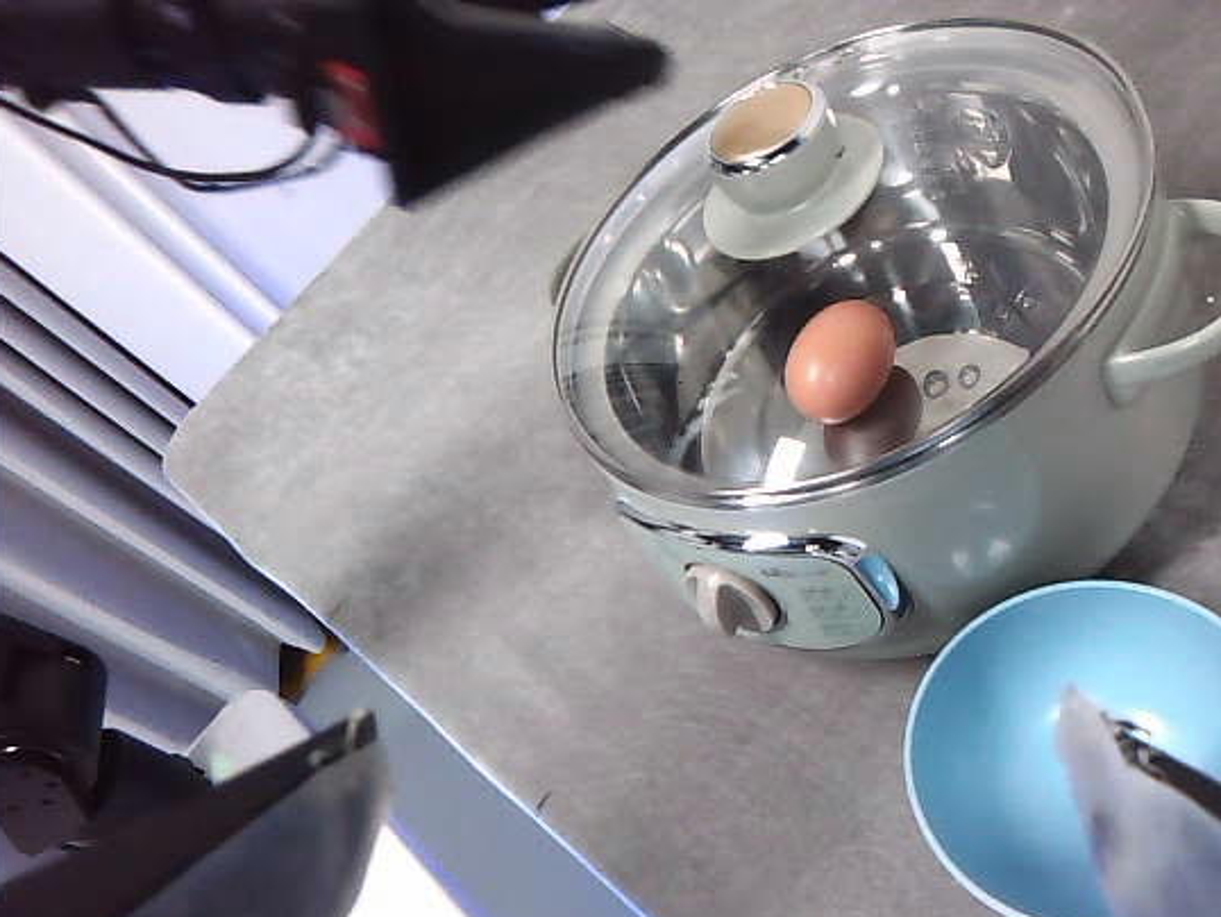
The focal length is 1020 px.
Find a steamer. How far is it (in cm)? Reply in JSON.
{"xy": [1011, 511], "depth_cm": 34.6}
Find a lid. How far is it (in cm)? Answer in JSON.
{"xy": [988, 184], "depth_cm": 42.4}
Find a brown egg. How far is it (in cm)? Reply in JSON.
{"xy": [840, 362], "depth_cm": 42.9}
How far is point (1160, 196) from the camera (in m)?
0.340
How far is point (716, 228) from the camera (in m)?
0.376
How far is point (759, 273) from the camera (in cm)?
47.9
